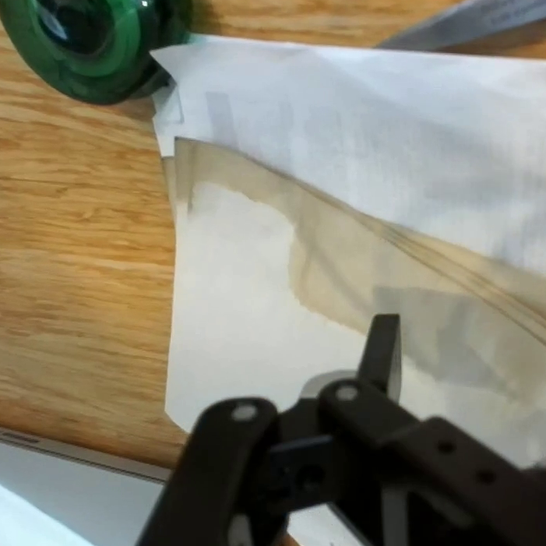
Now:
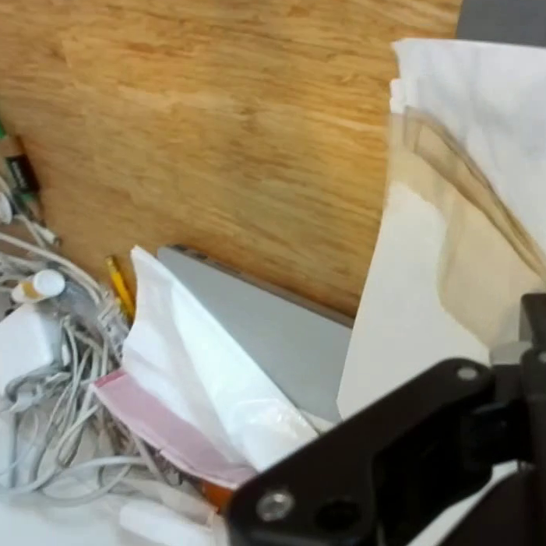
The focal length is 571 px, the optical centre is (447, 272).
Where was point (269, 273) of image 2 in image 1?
[73, 433]
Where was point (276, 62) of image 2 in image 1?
[1, 204]
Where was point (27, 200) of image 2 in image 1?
out of view
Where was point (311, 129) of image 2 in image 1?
[67, 274]
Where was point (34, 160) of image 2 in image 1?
out of view
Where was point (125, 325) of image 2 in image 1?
out of view
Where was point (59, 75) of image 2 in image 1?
out of view
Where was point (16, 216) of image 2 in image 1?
out of view
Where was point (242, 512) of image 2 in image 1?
on the gripper
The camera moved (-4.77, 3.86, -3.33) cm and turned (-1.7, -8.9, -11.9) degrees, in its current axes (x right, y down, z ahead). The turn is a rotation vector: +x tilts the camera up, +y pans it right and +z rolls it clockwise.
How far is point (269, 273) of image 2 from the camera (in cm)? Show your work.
Match in image 1: (73, 433)
Lens distortion: small
Corrected for the turn = (73, 433) rotated by (1.7, 8.9, 11.9) degrees = (170, 338)
Shift in x = 170 - 269 = -99 px
Pixels from centre = 170 - 447 = -277 px
Depth = (focal length * move right - pixels from centre * move ahead) / shift = (571 * (-4.77) - (-277) * (-3.33)) / (-99) = (-2723.67 - 922.41) / (-99) = -3646.08 / (-99) = 36.8 cm
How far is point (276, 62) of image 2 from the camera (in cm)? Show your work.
Match in image 1: (1, 204)
Lens distortion: small
Corrected for the turn = (1, 204) rotated by (1.7, 8.9, 11.9) degrees = (149, 120)
Shift in x = 149 - 276 = -127 px
Pixels from centre = 149 - 447 = -298 px
Depth = (focal length * move right - pixels from centre * move ahead) / shift = (571 * (-4.77) - (-298) * (-3.33)) / (-127) = (-2723.67 - 992.34) / (-127) = -3716.01 / (-127) = 29.3 cm
